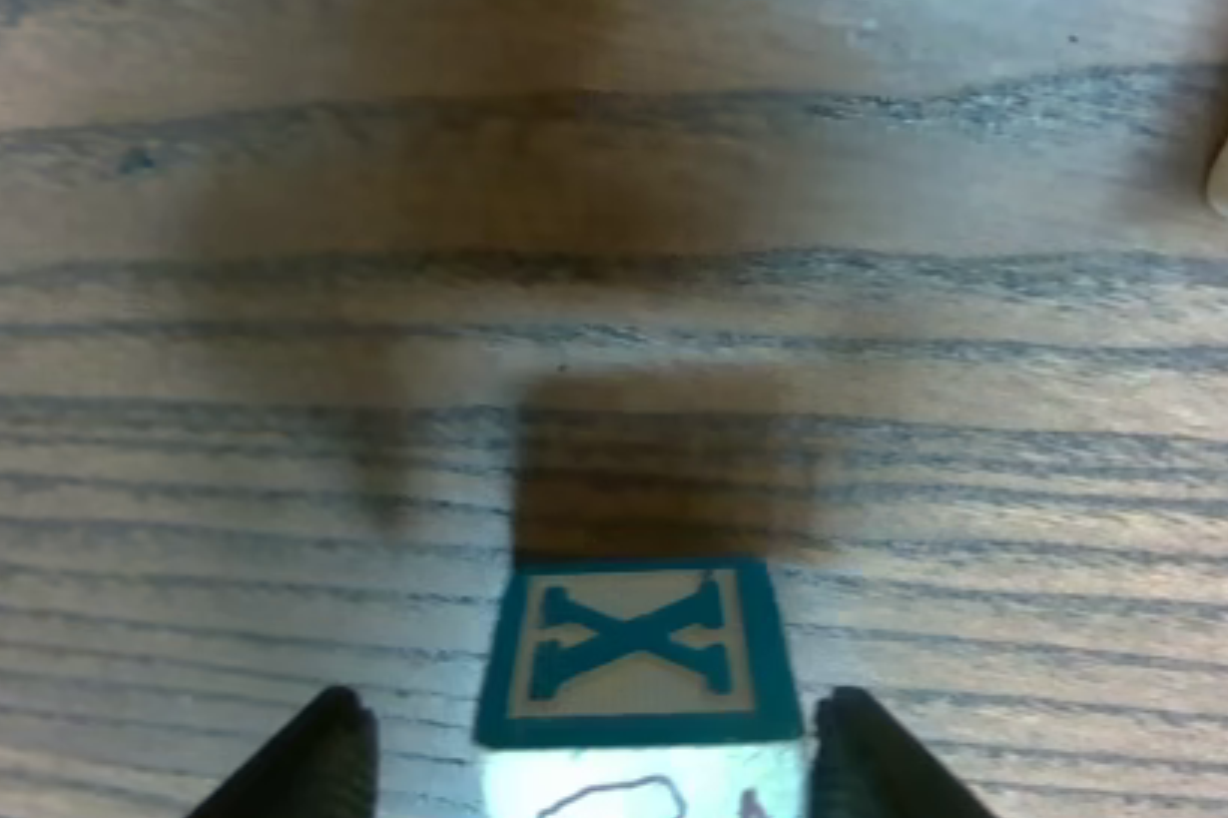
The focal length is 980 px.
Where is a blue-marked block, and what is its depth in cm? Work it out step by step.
Position in the image: (639, 663)
Edges: (493, 658), (786, 649)
Size in pixels = sqrt((786 - 493)**2 + (658 - 649)**2) = 293 px
Physical size ~ 2.9 cm
Distance = focal length * physical size / size in pixels = 980 * 2.9 / 293 = 9.7 cm
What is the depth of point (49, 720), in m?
0.126
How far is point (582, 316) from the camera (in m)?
0.100
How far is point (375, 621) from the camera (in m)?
0.117
